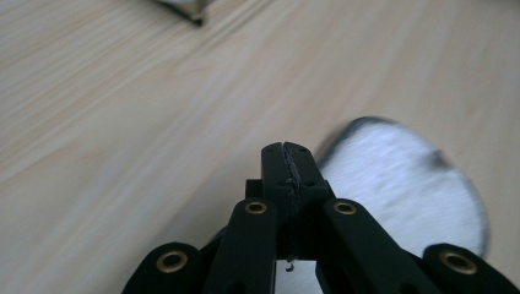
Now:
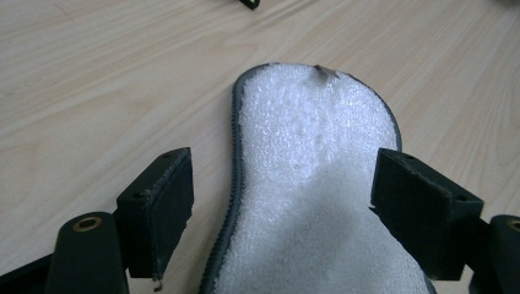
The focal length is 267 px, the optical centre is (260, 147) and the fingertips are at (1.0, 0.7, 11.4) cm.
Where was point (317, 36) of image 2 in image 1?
[270, 46]
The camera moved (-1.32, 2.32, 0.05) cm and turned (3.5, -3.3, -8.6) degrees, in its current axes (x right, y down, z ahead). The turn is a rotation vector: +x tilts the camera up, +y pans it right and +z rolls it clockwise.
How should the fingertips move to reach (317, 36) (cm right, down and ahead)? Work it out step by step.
In image 1: (270, 46)
Lens distortion: small
Corrected for the turn = (270, 46) rotated by (-3.5, 3.3, 8.6) degrees = (299, 67)
Disparity in y = 67 - 36 = 31 px
Pixels from centre = 67 - 147 = -80 px
Depth = (focal length × move down - pixels from centre × move ahead) / disparity = (267 × 2.32 - (-80) × 0.05) / 31 = (619.44 - (-4)) / 31 = 623.44 / 31 = 20.1 cm
Right of the camera = (x - centre x) × depth / focal length = (317 - 260) × 20.1 / 267 = 4.3 cm
Down from the camera = (y - centre y) × depth / focal length = (36 - 147) × 20.1 / 267 = -8.4 cm
From the fingertips = (right, down, depth) - fingertips = (4.3, -8.4, 20.1) - (1.0, 0.7, 11.4) = (3.3, -9.1, 8.7) cm
Between the fingers? no
